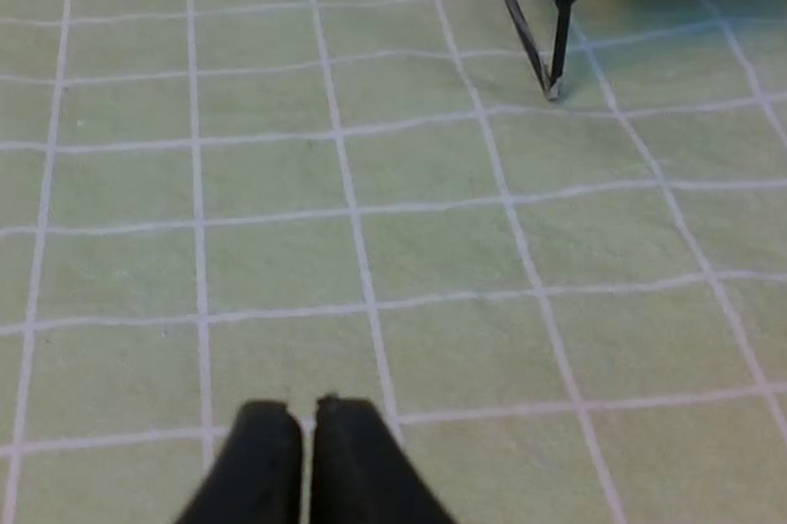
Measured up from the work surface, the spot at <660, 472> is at 0.0 centimetres.
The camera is 23.6 centimetres above the work surface.
